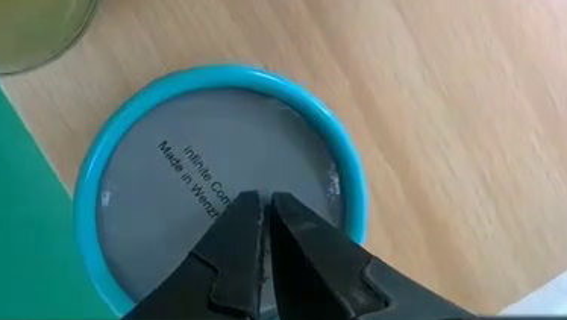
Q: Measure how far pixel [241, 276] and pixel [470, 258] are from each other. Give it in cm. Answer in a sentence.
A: I get 13.7 cm.
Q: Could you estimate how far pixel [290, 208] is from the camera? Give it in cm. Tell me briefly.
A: Around 9.6 cm.
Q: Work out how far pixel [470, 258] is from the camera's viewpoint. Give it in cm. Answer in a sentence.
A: The camera is 18.5 cm from pixel [470, 258].
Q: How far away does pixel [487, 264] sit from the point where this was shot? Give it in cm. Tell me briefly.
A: 18.6 cm, roughly.
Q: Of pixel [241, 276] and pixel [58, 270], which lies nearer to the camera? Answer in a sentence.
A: Pretty sure it's pixel [241, 276].
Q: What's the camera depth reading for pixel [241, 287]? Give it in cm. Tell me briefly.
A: 6.6 cm.
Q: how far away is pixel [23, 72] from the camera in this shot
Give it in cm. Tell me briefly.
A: 13.6 cm or so.
